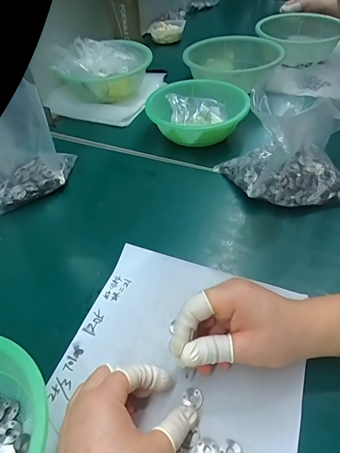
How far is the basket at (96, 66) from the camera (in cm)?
65.0
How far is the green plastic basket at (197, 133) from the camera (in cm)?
54.4
